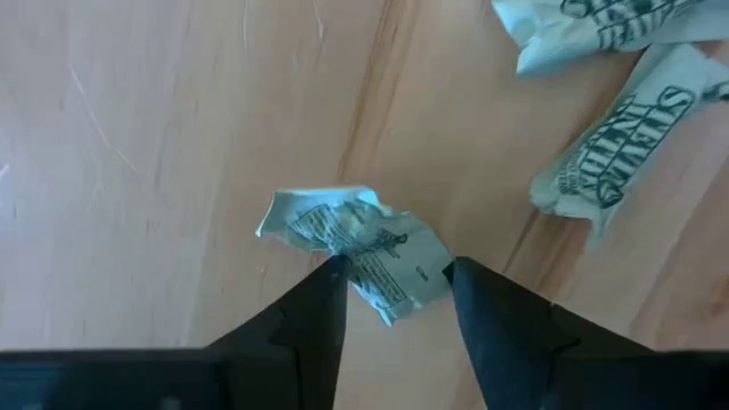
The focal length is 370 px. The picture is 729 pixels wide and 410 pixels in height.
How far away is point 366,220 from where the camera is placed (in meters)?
0.094

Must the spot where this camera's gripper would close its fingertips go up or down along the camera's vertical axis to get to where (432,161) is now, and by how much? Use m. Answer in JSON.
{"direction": "up", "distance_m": 0.032}

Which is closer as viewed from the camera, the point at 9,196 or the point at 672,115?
the point at 672,115

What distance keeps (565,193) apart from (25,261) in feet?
0.515

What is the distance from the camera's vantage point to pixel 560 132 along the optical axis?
0.311ft

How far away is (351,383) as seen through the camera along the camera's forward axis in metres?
0.122

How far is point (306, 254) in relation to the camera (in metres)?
0.108

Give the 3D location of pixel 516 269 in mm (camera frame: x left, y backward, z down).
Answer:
(-44, -108, 18)

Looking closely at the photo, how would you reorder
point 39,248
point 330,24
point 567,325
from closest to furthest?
point 567,325 → point 330,24 → point 39,248

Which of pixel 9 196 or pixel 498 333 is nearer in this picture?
pixel 498 333

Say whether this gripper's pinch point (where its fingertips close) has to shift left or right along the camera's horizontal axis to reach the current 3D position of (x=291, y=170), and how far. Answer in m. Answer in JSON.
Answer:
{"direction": "left", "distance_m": 0.031}

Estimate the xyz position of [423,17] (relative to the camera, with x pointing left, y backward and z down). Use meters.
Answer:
(-0.013, -0.088, -0.046)

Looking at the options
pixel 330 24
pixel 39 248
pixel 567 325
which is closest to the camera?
pixel 567 325

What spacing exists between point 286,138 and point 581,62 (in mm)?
75

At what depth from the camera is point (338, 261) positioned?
101 mm

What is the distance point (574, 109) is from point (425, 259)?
0.054 m

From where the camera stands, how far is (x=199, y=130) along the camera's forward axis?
0.318 feet

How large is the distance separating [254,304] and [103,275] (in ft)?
0.154

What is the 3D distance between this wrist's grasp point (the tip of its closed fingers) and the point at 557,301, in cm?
4.8

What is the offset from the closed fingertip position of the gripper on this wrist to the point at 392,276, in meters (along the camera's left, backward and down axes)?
(0.003, 0.009, -0.001)

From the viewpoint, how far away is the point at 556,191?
9.6 cm

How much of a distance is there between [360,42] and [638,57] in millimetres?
67

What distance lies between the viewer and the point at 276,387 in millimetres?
49

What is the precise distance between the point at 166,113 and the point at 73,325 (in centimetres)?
7.8

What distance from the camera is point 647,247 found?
0.105 metres

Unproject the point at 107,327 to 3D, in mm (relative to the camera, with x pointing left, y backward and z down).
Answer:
(84, -117, 38)

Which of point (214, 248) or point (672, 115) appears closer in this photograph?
point (672, 115)
